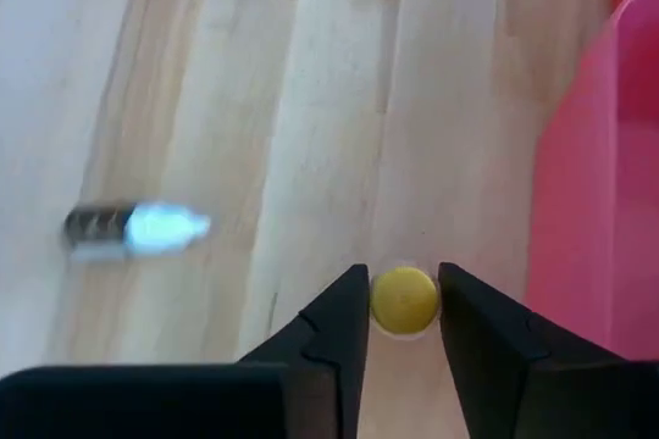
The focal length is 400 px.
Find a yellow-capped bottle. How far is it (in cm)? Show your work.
Pixel: (403, 299)
Endpoints: (405, 266), (405, 338)
Apparent span = 338 - 266 = 72 px
Physical span ≈ 1.6 cm
Depth = focal length × physical span / apparent span = 400 × 1.6 / 72 = 8.9 cm
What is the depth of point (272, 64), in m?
0.174
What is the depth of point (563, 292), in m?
0.114
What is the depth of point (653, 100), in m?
0.149
